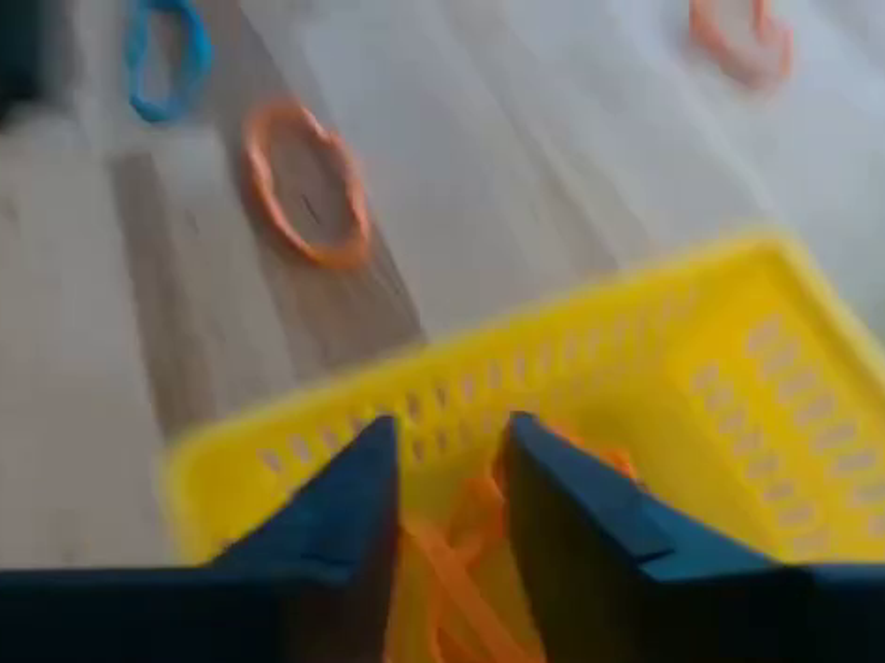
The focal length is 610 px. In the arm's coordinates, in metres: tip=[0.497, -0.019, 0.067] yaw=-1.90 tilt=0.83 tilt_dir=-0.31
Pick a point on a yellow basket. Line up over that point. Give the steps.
Yellow basket: pixel (702, 363)
Where the gripper would land: (444, 508)
Offset right in the picture ≈ 0.075 m
Offset up in the picture ≈ 0.038 m
Picture right, in the arm's axes = (cos(yaw), sin(yaw)) = (cos(-1.90), sin(-1.90)) = (-0.323, -0.946)
Picture up, in the arm's axes = (-sin(yaw), cos(yaw)) = (0.946, -0.323)
Move = offset right · picture right + offset up · picture up = 0.075 · (-0.323, -0.946) + 0.038 · (0.946, -0.323) = (0.012, -0.083) m
New position = tip + move = (0.497, -0.019) + (0.012, -0.083) = (0.509, -0.102) m
Distance to move = √(0.012² + (-0.083)²) = 0.084 m
Already lined up (within 0.02 m)? 0.084 ≥ 0.02, so no
